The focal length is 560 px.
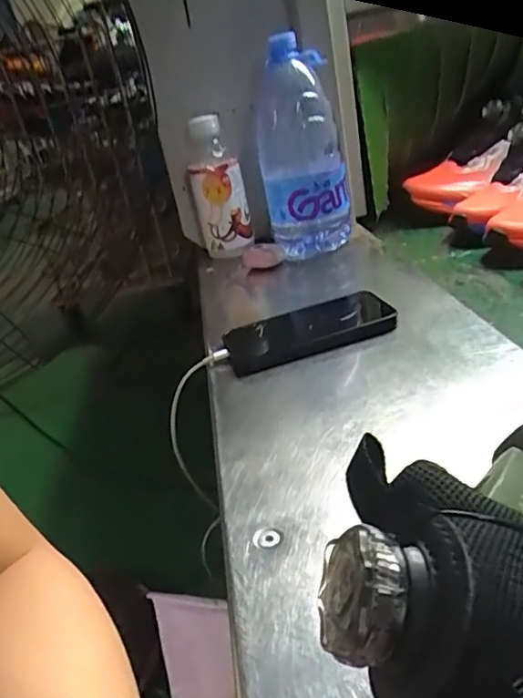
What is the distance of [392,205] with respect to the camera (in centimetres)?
83.7

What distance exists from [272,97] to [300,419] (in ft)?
1.410

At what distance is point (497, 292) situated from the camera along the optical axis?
1.920ft

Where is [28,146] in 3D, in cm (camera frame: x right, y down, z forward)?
(-89.3, -77.7, 214.4)

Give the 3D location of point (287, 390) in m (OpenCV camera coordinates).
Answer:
(0.020, 0.032, 0.432)

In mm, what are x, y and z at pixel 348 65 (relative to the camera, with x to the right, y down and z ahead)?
(114, -373, 735)

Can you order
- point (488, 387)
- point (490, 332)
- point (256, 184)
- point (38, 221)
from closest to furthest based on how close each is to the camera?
point (488, 387)
point (490, 332)
point (256, 184)
point (38, 221)

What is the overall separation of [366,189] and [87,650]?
74.2cm

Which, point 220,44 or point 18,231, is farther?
point 18,231

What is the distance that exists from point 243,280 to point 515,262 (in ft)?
1.062

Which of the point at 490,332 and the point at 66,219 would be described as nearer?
the point at 490,332

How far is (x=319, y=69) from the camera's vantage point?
637 mm

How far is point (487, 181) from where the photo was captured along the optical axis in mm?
758

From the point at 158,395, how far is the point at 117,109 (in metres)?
1.216

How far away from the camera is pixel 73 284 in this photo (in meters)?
2.478

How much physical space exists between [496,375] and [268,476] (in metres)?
0.177

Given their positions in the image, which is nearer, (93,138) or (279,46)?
(279,46)

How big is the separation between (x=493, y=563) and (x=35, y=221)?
2.484 metres

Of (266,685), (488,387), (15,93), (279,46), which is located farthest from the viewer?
(15,93)

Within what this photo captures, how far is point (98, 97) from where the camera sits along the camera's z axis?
82.17 inches

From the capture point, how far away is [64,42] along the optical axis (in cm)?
209.3

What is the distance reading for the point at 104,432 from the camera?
266.6 cm

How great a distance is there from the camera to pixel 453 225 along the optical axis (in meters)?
0.726
